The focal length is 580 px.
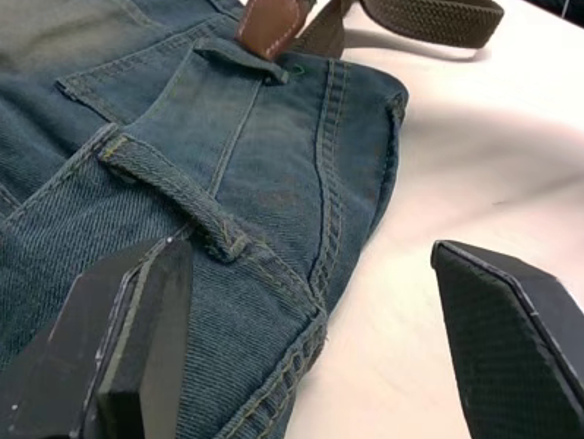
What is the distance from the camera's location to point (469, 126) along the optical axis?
1.084ft

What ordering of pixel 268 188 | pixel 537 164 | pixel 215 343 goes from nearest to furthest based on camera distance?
1. pixel 215 343
2. pixel 268 188
3. pixel 537 164

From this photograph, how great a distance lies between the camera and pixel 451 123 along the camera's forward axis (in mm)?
327

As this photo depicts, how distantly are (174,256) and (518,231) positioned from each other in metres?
0.232

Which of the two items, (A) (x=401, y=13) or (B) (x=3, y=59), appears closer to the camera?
(B) (x=3, y=59)

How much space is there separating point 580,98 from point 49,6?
36.6 cm

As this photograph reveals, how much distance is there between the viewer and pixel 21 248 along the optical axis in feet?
0.560

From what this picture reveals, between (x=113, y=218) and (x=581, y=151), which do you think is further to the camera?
(x=581, y=151)

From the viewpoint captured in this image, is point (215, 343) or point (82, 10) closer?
point (215, 343)

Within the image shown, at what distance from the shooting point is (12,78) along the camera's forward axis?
23.8 cm

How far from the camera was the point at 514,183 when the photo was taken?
1.001ft

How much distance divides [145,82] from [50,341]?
8.95 inches

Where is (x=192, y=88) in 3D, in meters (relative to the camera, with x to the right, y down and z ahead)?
(-0.049, -0.064, 0.279)

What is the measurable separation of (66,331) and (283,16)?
28.5 centimetres

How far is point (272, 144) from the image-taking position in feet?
0.849

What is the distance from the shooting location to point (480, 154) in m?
0.314

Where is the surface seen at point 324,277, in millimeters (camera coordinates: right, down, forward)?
(11, 21, 211)

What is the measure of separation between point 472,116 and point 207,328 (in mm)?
234

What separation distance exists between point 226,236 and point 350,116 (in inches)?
5.21

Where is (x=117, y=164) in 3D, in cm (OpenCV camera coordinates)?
(-6.1, -1.9, 19.9)

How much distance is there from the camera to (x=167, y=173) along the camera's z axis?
205 millimetres

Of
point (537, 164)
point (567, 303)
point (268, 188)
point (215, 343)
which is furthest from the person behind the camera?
point (537, 164)

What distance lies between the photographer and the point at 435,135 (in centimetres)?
31.2
